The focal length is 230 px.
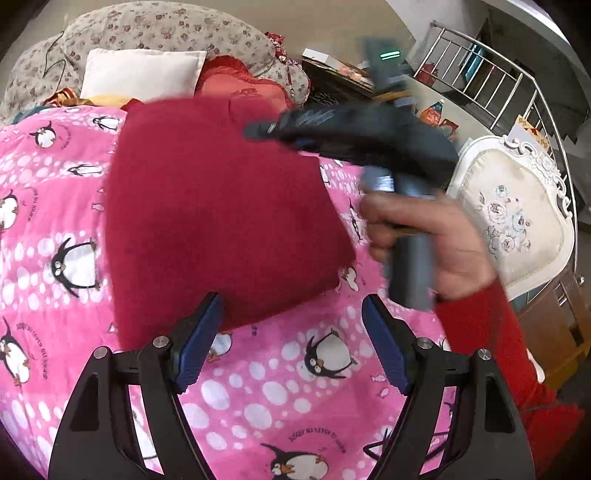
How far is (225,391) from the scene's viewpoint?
136mm

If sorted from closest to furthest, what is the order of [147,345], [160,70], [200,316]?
[147,345], [200,316], [160,70]

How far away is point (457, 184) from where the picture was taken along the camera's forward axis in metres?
0.561

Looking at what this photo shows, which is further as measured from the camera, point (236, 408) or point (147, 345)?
point (236, 408)

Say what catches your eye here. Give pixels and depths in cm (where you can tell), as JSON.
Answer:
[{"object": "pink penguin blanket", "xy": [296, 399], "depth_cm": 15.4}, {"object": "dark red knitted garment", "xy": [221, 206]}, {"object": "metal railing", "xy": [517, 85]}, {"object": "floral headboard", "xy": [166, 33]}, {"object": "white upholstered chair", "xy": [517, 221]}, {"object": "white pillow", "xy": [140, 72]}]

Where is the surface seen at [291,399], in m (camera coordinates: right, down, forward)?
(0.000, 0.128, 0.153)

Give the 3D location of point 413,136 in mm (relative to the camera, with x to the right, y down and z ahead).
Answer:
(70, -61, 108)

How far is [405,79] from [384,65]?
18mm

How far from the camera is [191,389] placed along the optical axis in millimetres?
126

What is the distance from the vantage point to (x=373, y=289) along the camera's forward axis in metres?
0.308

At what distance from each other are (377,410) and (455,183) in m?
0.680

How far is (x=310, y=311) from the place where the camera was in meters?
0.210

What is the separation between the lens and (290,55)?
1.035 metres

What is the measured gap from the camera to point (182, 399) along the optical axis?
119mm

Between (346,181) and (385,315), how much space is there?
433 millimetres

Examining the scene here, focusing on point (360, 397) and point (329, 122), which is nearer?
point (329, 122)

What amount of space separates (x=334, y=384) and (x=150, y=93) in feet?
2.449

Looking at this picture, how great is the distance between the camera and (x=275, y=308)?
188mm
